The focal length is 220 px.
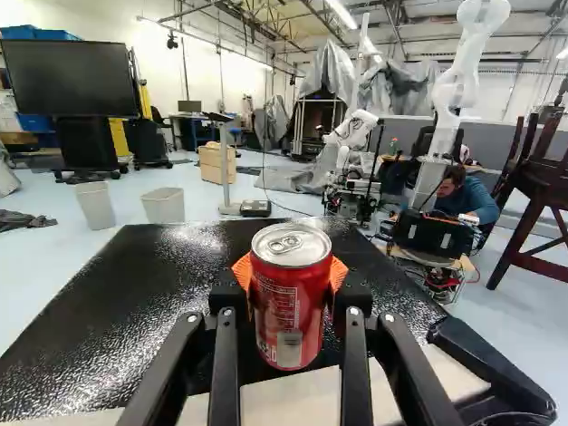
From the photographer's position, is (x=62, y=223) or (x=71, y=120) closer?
(x=62, y=223)

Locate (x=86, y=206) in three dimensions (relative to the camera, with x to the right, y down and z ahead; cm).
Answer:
(-169.8, -5.6, 192.6)

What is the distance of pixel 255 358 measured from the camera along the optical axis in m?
0.202

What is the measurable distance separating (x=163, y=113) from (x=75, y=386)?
7417 millimetres

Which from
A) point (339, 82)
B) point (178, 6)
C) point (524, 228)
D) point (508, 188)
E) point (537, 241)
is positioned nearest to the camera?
point (524, 228)

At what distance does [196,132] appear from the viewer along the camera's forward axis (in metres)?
6.316

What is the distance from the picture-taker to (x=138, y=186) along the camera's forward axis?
3339mm

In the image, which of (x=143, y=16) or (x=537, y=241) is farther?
(x=143, y=16)

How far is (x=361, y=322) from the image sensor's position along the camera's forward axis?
0.383ft

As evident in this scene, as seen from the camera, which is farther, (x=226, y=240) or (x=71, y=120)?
(x=71, y=120)

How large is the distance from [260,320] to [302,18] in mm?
8283

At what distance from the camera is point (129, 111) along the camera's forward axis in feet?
9.736

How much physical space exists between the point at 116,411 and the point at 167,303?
11.2 centimetres

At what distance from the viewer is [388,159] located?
2634 millimetres

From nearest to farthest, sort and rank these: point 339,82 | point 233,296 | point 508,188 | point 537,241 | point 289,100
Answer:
1. point 233,296
2. point 508,188
3. point 537,241
4. point 339,82
5. point 289,100

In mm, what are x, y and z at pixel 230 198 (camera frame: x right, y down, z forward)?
(-731, -200, 3047)

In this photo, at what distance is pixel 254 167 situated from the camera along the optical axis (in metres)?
5.053

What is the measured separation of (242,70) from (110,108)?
18.859 ft

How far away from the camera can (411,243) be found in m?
1.170

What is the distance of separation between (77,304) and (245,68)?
8.843 metres

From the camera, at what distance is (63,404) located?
16.0 centimetres

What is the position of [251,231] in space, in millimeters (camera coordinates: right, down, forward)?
(-64, 38, 437)

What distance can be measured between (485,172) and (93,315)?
3.376 meters
